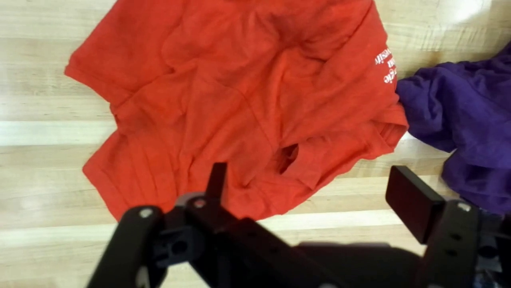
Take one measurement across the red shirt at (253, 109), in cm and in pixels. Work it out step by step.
Actual span ≈ 30.0 cm
Edge pixels: (110, 110), (403, 109)
Span in the image = √((403 − 110)² + (110 − 109)²) = 293 px
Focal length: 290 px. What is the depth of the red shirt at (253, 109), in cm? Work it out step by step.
Distance = focal length × actual span / span in the image = 290 × 30.0 / 293 = 29.7 cm
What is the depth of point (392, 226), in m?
0.417
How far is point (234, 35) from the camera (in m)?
0.260
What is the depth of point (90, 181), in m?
0.328
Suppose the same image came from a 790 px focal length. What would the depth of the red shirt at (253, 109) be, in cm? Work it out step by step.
Distance = focal length × actual span / span in the image = 790 × 30.0 / 293 = 80.9 cm
